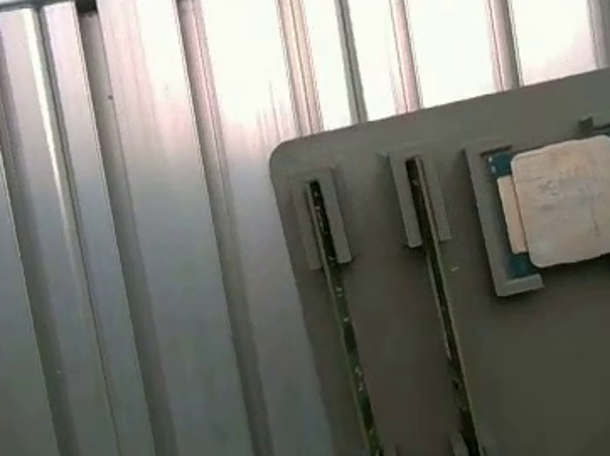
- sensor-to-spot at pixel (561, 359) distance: 247 millimeters
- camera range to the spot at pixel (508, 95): 251 millimeters
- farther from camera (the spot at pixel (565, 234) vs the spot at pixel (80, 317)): The spot at pixel (80, 317)
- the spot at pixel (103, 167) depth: 271 millimeters
